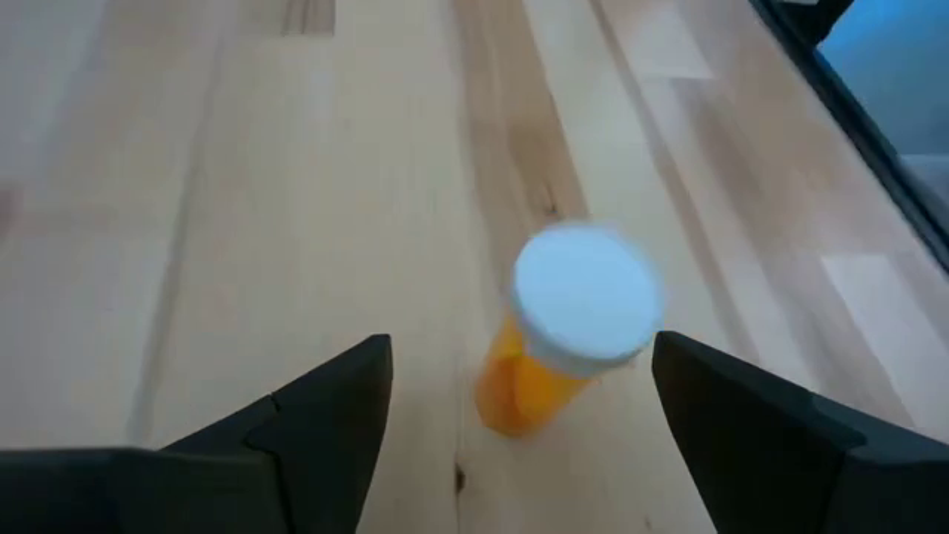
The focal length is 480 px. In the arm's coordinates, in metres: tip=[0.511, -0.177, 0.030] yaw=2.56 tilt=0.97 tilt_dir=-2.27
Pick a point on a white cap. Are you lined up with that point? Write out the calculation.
White cap: pixel (589, 291)
Where the gripper would land if it went straight down: (523, 355)
Offset right in the image ≈ 0.003 m
Offset up in the image ≈ -0.004 m
Image right, in the arm's axes = (cos(yaw), sin(yaw)) = (cos(2.56), sin(2.56)) = (-0.836, 0.549)
Image up, in the arm's axes = (-sin(yaw), cos(yaw)) = (-0.549, -0.836)
Move = offset right × image right + offset up × image up = 0.003 × (-0.836, 0.549) + (-0.004) × (-0.549, -0.836) = (0.000, 0.005) m
New position = tip + move = (0.511, -0.177) + (0.000, 0.005) = (0.511, -0.172) m
Distance to move = √(0.000² + 0.005²) = 0.005 m
Lined up (within 0.02 m)? 0.005 < 0.02, so yes
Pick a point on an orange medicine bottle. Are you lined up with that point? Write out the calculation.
Orange medicine bottle: pixel (559, 344)
Where the gripper would land if it went straight down: (523, 355)
Offset right in the image ≈ -0.002 m
Offset up in the image ≈ -0.013 m (measured parallel to the ground, though from here the point appears above the landing spot)
Image right, in the arm's axes = (cos(yaw), sin(yaw)) = (cos(2.56), sin(2.56)) = (-0.836, 0.549)
Image up, in the arm's axes = (-sin(yaw), cos(yaw)) = (-0.549, -0.836)
Move = offset right × image right + offset up × image up = -0.002 × (-0.836, 0.549) + (-0.013) × (-0.549, -0.836) = (0.009, 0.010) m
New position = tip + move = (0.511, -0.177) + (0.009, 0.010) = (0.520, -0.167) m
Distance to move = √(0.009² + 0.010²) = 0.013 m
Lined up (within 0.02 m)? 0.013 < 0.02, so yes
